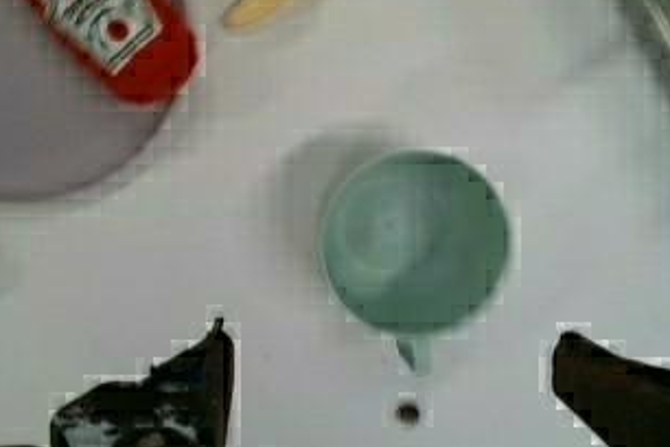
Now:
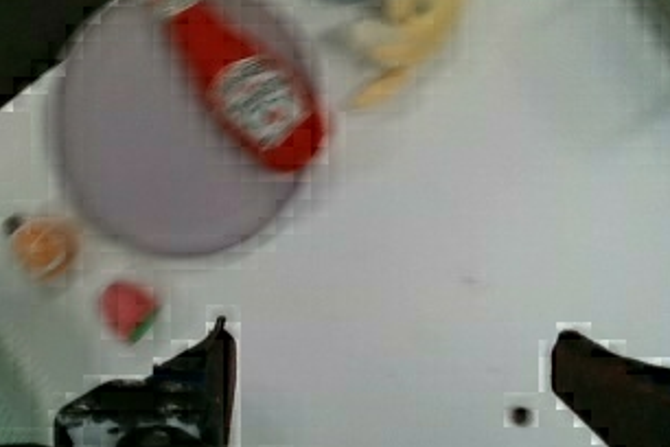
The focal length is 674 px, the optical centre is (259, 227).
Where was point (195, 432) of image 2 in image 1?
on the gripper
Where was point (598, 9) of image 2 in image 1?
out of view
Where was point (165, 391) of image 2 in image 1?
on the gripper
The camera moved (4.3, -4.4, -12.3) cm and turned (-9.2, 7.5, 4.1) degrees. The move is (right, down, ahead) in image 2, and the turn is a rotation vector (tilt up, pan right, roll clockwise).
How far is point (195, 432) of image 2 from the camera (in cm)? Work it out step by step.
In image 1: it moves with the camera, so can't triangulate
Estimated depth ≈ 11.0 cm
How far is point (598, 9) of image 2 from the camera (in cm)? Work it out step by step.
In image 1: out of view, so can't triangulate
Estimated depth ≈ 61.0 cm
